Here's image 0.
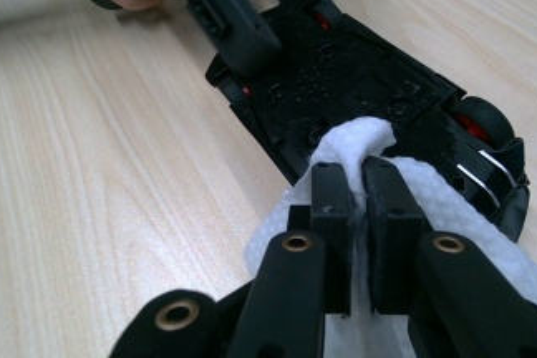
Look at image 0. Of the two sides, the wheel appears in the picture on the right.
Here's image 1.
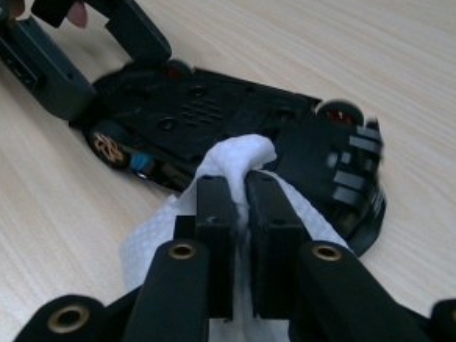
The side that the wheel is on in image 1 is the left.
